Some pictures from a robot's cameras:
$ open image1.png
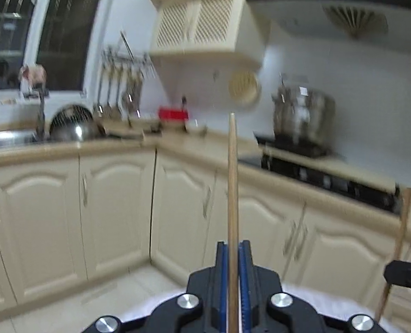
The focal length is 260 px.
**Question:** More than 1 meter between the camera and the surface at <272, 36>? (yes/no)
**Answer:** yes

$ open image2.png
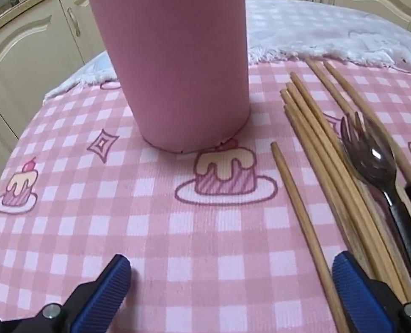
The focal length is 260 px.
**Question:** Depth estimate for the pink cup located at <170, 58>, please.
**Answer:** about 0.11 meters

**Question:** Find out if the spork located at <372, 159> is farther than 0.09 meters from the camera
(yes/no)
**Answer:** yes

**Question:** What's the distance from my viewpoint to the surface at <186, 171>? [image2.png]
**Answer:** about 0.15 meters

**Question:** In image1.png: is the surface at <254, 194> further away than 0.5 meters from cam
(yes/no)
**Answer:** yes

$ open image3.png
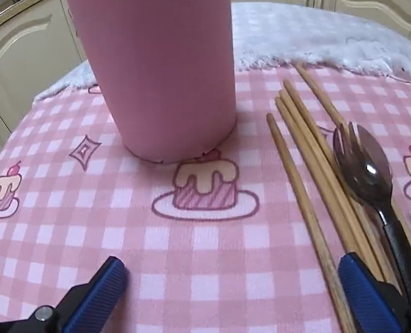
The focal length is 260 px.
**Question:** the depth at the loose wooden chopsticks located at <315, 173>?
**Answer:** about 0.13 meters

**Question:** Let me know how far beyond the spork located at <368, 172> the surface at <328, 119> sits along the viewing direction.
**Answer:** about 0.05 meters

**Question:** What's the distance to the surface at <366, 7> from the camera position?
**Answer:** about 0.54 meters

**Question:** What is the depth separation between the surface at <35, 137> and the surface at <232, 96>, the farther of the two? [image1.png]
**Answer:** about 0.49 meters

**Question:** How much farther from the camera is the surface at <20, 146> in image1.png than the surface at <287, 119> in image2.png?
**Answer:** 0.76 meters

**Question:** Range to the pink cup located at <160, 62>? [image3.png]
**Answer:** about 0.11 meters

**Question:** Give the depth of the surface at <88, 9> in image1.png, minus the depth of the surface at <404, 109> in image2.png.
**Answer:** 1.24 meters

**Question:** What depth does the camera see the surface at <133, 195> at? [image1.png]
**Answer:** about 1.32 meters

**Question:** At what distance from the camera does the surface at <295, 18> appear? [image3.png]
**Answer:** about 0.29 meters

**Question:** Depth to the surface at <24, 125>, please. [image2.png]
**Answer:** about 0.91 meters

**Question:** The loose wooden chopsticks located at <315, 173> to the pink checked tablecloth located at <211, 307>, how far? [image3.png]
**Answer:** about 0.09 meters

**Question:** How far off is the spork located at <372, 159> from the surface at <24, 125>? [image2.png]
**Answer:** about 1.18 meters

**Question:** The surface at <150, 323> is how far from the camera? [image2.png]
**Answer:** about 0.10 meters

